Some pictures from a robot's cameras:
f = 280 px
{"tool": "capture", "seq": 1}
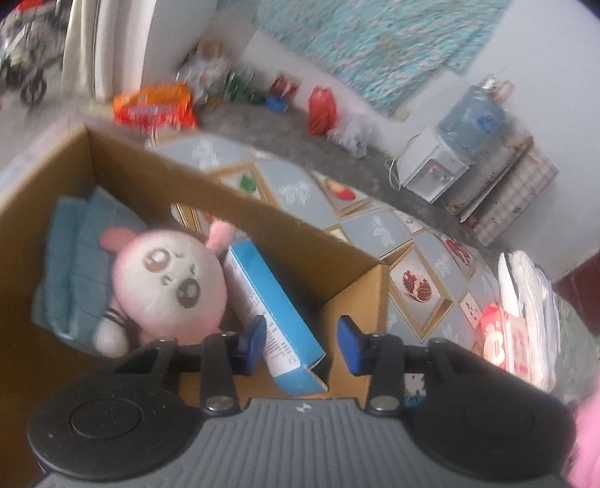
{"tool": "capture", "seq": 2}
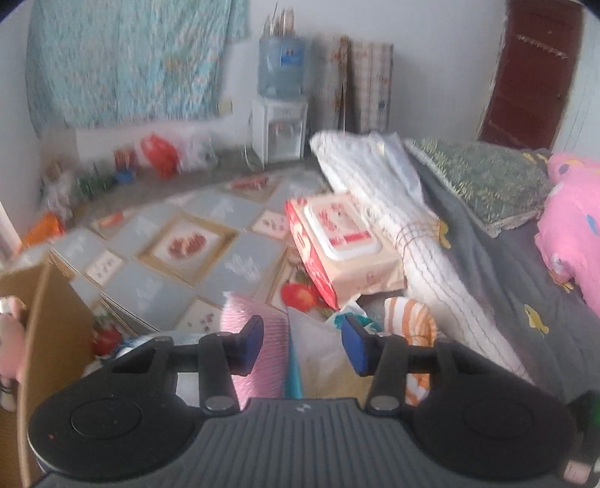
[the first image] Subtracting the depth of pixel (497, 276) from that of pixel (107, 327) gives -0.38m.
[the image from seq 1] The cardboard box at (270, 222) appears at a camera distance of 0.21m.
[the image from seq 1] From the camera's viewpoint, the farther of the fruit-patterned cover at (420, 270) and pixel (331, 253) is the fruit-patterned cover at (420, 270).
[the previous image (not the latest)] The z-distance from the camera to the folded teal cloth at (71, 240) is 0.17m.
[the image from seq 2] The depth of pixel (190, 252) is 0.39m.
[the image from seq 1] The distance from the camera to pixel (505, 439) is 0.04m.
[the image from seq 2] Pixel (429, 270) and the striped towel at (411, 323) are 0.11m apart.
